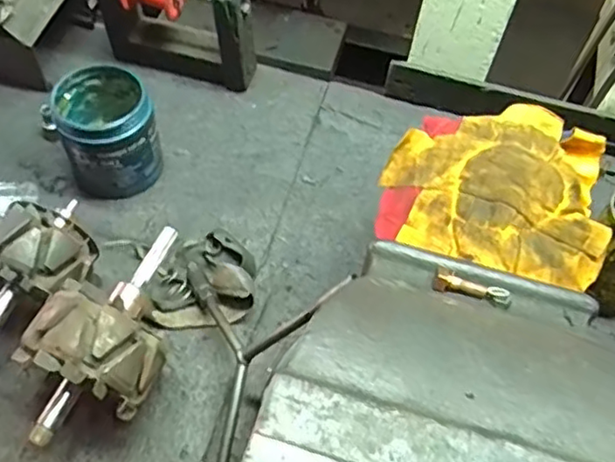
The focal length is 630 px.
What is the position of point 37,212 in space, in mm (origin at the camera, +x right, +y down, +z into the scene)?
(-231, -16, 540)

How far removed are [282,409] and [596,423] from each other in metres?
0.142

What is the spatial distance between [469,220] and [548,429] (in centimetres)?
20.1

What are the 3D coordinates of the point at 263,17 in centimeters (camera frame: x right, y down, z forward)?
(-7.4, -35.9, 106.3)

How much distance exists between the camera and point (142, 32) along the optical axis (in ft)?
2.400

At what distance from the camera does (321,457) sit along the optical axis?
254 mm

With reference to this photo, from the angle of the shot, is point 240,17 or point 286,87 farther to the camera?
point 286,87

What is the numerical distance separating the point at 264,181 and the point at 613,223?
34.4 cm

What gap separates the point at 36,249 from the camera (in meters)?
0.519

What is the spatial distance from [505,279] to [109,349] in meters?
0.283

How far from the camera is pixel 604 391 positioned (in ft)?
0.994

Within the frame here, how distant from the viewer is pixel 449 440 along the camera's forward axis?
264mm

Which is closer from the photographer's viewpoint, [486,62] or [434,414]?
[434,414]

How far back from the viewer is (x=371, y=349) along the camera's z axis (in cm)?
30.1

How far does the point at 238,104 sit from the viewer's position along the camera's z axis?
2.426ft

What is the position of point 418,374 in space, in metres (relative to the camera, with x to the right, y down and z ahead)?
(0.052, 0.066, 0.293)

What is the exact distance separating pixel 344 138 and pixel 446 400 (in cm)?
48.4

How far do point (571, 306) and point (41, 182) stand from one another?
20.56 inches

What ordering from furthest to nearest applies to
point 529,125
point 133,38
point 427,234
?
1. point 133,38
2. point 529,125
3. point 427,234

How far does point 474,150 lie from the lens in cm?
49.2

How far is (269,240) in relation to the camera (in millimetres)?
642

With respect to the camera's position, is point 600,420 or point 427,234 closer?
point 600,420

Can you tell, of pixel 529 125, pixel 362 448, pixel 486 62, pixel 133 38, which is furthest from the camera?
pixel 486 62
